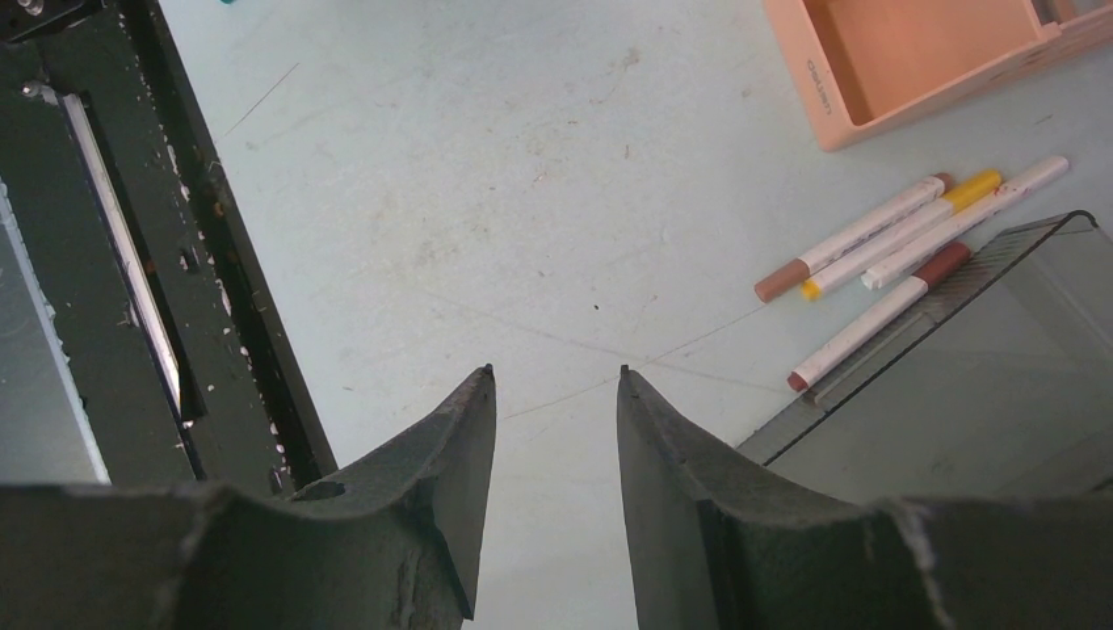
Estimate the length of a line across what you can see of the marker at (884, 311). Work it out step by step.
True size ≈ 12.4 cm
Endpoints: (792, 386), (965, 246)
Apparent size = √((965 - 792)² + (386 - 246)²) = 223 px
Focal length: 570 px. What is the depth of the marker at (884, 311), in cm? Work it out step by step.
Depth = focal length × true size / apparent size = 570 × 12.4 / 223 = 31.7 cm
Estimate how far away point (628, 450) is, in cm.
12.5
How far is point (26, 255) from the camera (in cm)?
37.5
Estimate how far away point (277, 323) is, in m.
0.365
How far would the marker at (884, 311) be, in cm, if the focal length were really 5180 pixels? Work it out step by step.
Depth = focal length × true size / apparent size = 5180 × 12.4 / 223 = 288.0 cm
